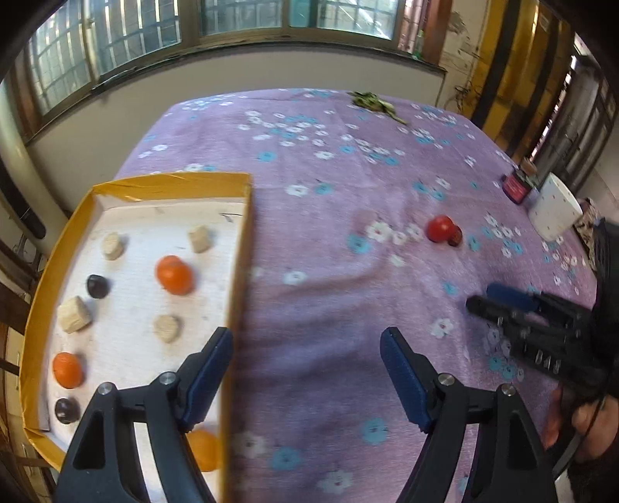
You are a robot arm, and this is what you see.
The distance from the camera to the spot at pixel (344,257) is 22.3 cm.
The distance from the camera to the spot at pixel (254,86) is 91.1 cm.
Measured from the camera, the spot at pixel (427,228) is 24.0 cm away.
